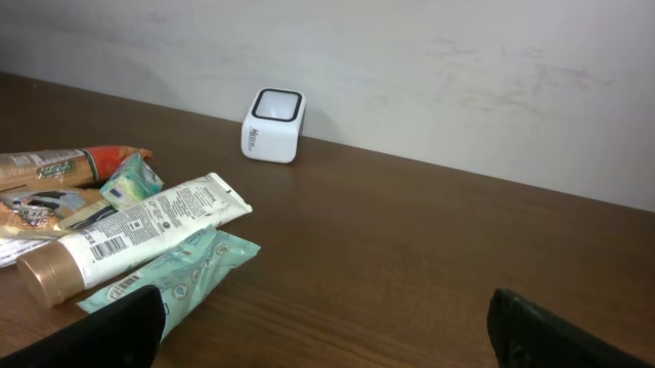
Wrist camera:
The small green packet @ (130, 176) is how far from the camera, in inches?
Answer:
Approximately 14.6in
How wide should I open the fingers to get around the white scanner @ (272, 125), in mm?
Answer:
Approximately 93mm
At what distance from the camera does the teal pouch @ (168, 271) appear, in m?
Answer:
Approximately 0.280m
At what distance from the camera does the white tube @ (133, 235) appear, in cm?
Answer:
Approximately 30.6cm
